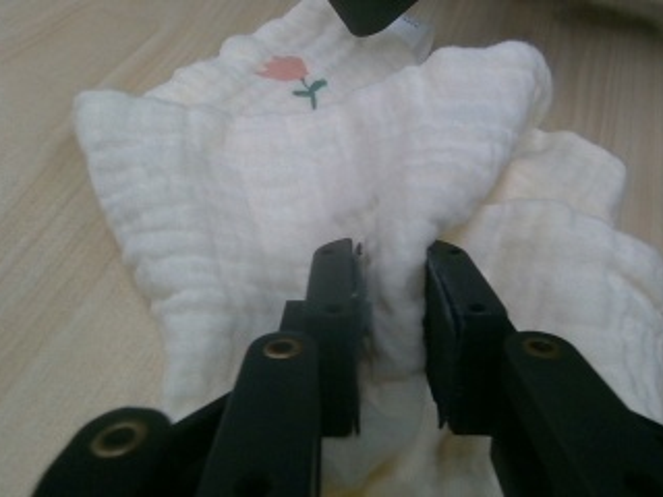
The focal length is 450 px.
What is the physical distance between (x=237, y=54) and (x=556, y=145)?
116mm

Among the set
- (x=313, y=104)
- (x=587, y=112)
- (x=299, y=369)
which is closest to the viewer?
(x=299, y=369)

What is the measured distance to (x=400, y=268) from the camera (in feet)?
0.309

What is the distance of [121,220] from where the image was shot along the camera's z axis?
0.105 m

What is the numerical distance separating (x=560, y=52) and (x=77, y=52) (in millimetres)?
203

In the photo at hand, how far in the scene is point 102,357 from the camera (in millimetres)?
109

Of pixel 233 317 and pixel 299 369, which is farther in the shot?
pixel 233 317

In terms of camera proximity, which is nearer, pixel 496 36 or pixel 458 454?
pixel 458 454

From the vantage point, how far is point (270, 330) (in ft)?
0.317

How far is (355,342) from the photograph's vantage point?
0.246 ft

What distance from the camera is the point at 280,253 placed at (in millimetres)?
107

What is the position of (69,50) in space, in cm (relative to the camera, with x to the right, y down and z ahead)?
(-9.0, -6.8, 15.7)

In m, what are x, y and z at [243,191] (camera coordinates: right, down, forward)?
(-0.023, -0.015, 0.117)

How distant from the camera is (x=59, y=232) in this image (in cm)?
12.3

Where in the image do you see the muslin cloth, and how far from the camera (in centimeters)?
(247, 177), 12.0 centimeters

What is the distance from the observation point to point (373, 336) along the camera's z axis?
3.75 inches

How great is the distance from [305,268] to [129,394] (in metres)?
0.051

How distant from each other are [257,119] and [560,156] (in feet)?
0.323
